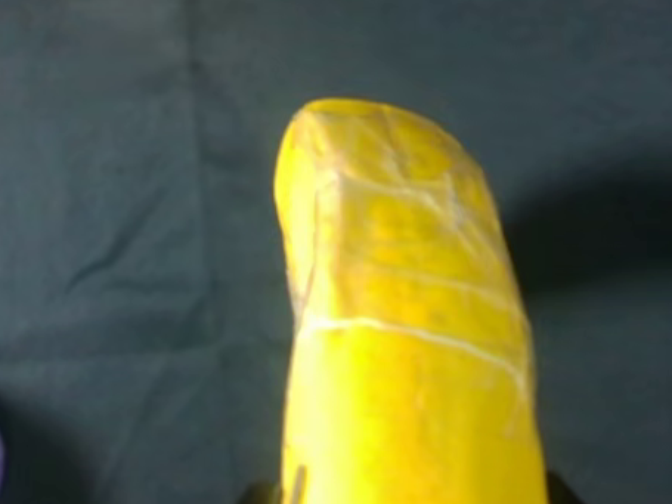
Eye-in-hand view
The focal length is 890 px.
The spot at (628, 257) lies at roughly 24.1 cm from the camera.
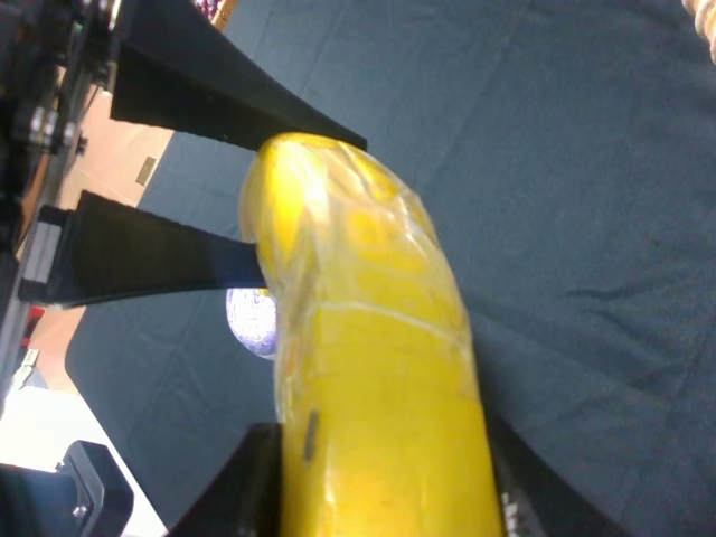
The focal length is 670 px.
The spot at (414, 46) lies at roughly 51.9 cm from the camera.
